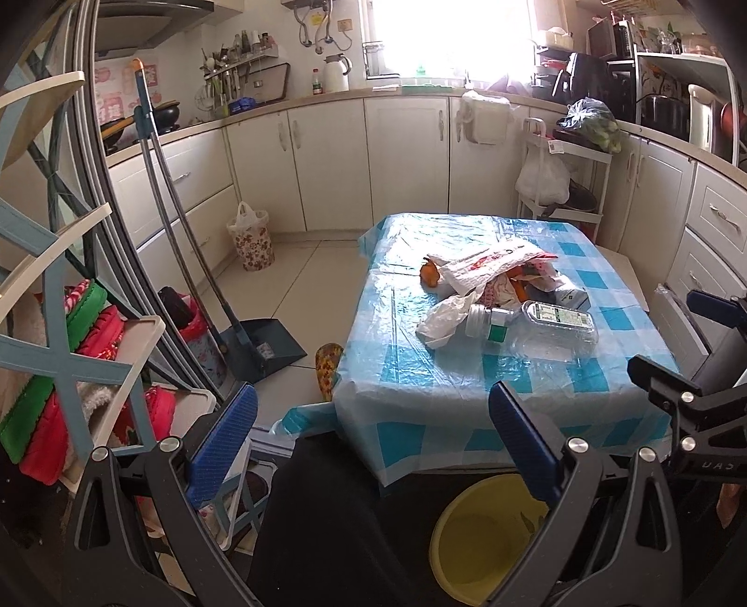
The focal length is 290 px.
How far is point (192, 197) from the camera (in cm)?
105.9
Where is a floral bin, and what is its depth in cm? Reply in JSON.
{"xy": [251, 242], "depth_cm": 127.8}
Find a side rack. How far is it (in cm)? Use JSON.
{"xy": [574, 150], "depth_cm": 75.0}
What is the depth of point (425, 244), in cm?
53.8
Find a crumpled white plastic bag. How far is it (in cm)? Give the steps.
Location: (443, 317)
Opposite edges: (424, 344), (463, 296)
Apparent span = sqrt((463 - 424)^2 + (344 - 296)^2) = 62 px
Physical span: about 7.5 cm
Depth = focal length * physical span / apparent span = 290 * 7.5 / 62 = 35.1 cm
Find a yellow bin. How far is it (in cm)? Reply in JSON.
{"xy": [486, 538], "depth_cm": 40.1}
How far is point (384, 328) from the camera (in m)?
0.361
